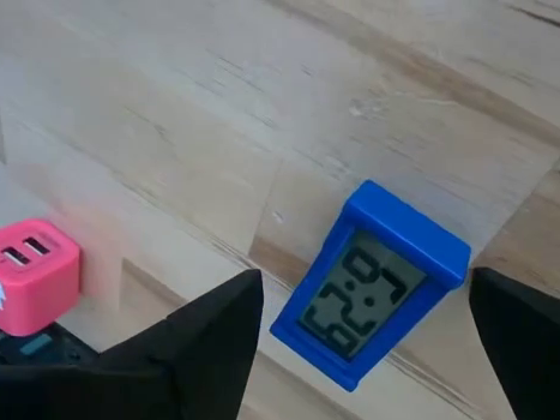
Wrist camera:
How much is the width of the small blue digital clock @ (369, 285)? Maybe 3.3 cm.
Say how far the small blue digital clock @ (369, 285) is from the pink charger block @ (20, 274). Looks like 15.5 cm.
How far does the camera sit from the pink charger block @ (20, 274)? 16.3 cm.
